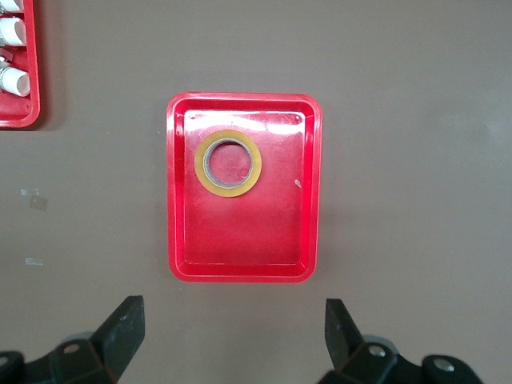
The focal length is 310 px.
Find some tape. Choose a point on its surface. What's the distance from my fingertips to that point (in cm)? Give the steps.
Where the fingertips would meet: at (237, 305), depth ≈ 16.4 cm
Tape: at (222, 136), depth ≈ 51.2 cm
Ahead = object depth - fingertip depth = 51.2 - 16.4 = 34.8 cm
Right of the fingertips ≈ -4.7 cm
Down from the fingertips ≈ -15.4 cm
Straight-line distance = √(ahead² + right² + down²) = √(34.8² + (-4.7)² + (-15.4)²) = 38.3 cm
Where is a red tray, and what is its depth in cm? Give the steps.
Location: (253, 235)
Edge pixels: (240, 282), (244, 93)
Size in the image = √((244 - 240)² + (282 - 93)²) = 189 px
Actual size ≈ 33.3 cm
Distance from the camera = focal length · actual size / size in the image = 310 · 33.3 / 189 = 54.6 cm
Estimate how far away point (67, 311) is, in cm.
59.1
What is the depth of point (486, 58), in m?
0.554
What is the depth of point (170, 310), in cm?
59.5
